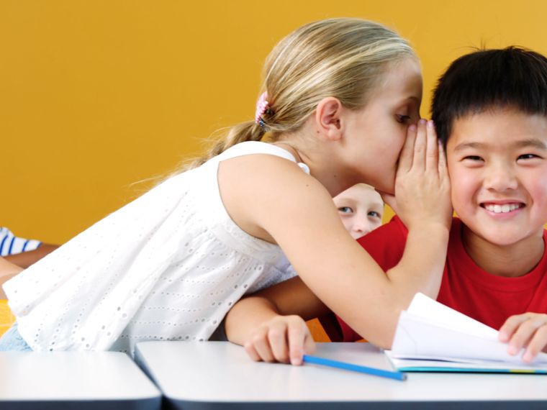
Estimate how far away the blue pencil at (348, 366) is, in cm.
134.5
